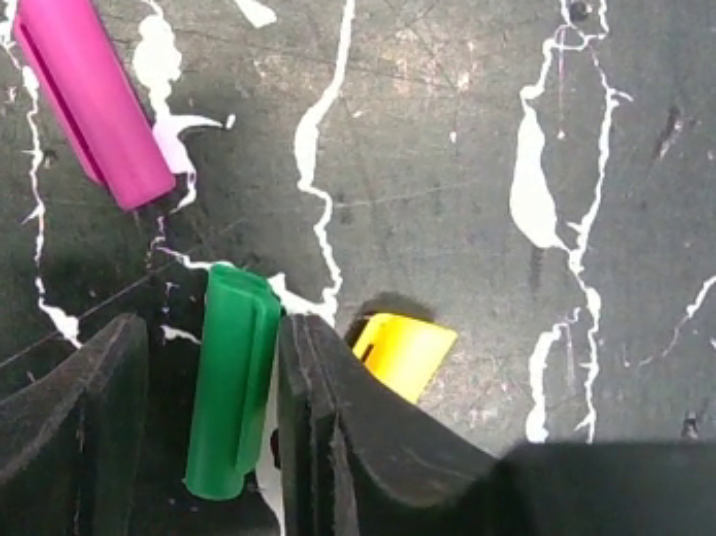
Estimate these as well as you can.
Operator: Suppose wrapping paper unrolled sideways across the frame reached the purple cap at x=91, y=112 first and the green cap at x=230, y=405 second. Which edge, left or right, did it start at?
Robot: left
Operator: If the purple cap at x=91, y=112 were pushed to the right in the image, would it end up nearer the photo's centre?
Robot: yes
